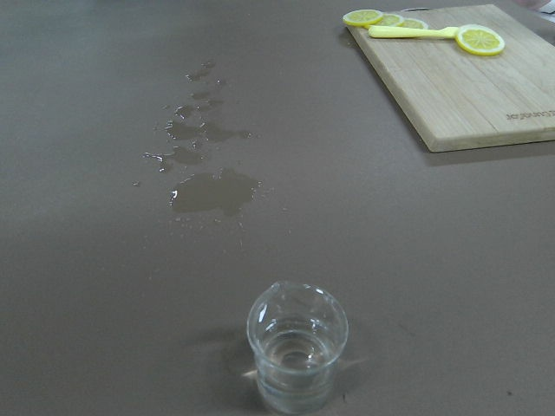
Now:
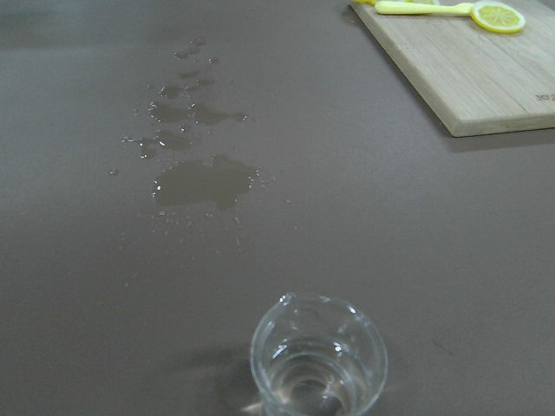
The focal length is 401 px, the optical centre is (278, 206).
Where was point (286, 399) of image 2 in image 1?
[277, 363]
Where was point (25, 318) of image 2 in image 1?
[69, 304]
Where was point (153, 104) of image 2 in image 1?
[169, 123]
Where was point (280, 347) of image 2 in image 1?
[270, 323]
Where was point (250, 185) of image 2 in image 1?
[252, 195]
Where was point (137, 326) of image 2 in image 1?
[159, 310]
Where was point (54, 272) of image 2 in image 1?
[90, 267]
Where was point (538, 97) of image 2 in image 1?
[508, 116]
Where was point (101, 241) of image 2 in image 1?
[128, 242]
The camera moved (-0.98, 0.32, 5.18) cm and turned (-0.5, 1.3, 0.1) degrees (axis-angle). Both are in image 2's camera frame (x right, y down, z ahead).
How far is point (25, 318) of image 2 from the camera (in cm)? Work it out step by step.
Match in image 1: (69, 304)
Lens distortion: small
Corrected for the turn = (69, 304) rotated by (0.5, -1.3, -0.1) degrees = (58, 302)
Shift in x = 58 - 25 = 33 px
Pixels from centre = 58 - 278 = -220 px
Depth = (focal length · move right - pixels from centre · move ahead) / shift = (401 · (-0.98) - (-220) · 5.18) / 33 = (-392.98 - (-1139.6)) / 33 = 746.62 / 33 = 22.6 cm
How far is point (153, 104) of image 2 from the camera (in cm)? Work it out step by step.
Match in image 1: (169, 123)
Lens distortion: small
Corrected for the turn = (169, 123) rotated by (0.5, -1.3, -0.1) degrees = (159, 119)
Shift in y = 119 - 104 = 15 px
Pixels from centre = 119 - 206 = -87 px
Depth = (focal length · move down - pixels from centre · move ahead) / shift = (401 · 0.32 - (-87) · 5.18) / 15 = (128.32 - (-450.66)) / 15 = 578.98 / 15 = 38.6 cm
